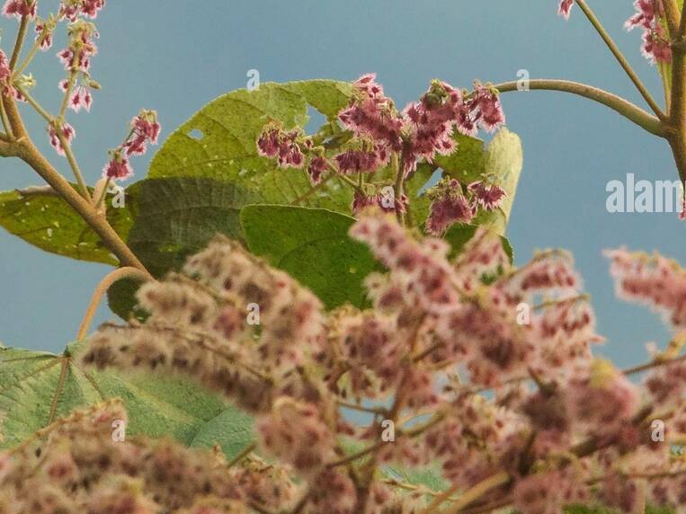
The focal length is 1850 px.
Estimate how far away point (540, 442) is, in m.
0.695
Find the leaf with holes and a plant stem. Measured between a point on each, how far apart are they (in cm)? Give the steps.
Leaf with holes: pixel (239, 135), depth ≈ 124.6 cm
Plant stem: pixel (593, 96), depth ≈ 115.5 cm
Offset across the image ≈ 23.1 cm
Depth offset = 124.6 − 115.5 = 9.1 cm
Straight-line distance = √(offset across the image² + depth offset²) = √(23.1² + 9.1²) = 24.8 cm
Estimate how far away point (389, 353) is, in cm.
71.5
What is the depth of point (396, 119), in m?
1.112
